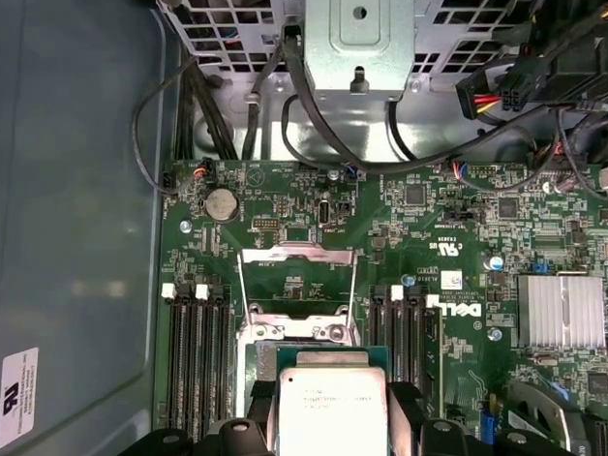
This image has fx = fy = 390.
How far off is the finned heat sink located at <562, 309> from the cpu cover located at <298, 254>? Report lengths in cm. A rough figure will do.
around 16 cm
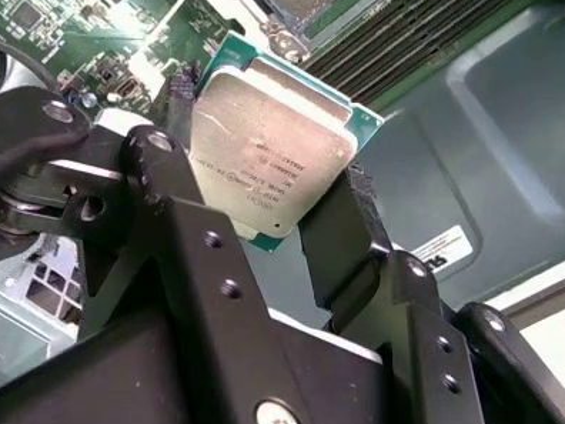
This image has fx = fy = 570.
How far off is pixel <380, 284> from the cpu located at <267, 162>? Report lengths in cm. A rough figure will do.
around 4 cm
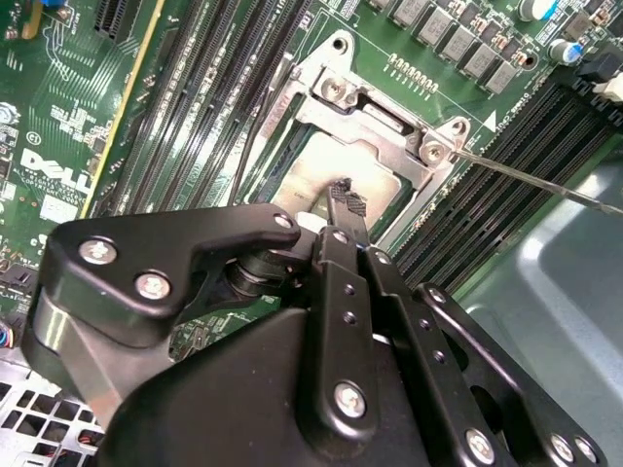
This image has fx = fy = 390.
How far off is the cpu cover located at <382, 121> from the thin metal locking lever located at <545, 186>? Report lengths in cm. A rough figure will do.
around 6 cm
